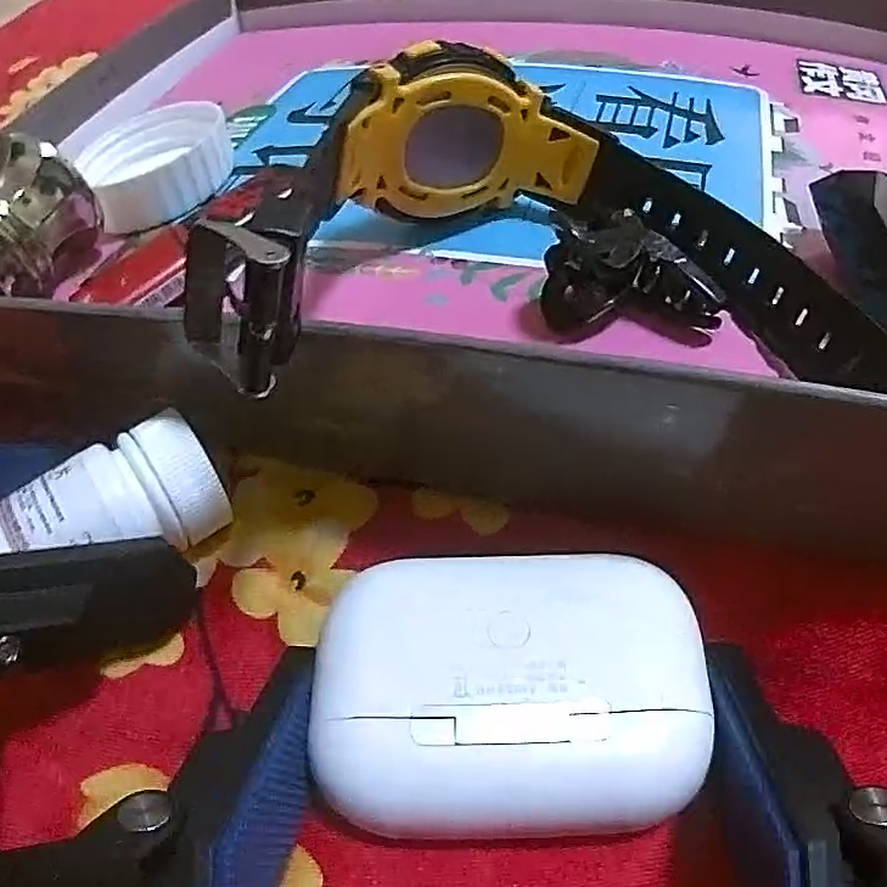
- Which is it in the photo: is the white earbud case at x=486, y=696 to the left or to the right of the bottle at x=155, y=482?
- right
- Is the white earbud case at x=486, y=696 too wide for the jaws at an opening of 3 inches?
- no
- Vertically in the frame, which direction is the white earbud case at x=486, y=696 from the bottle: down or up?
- down
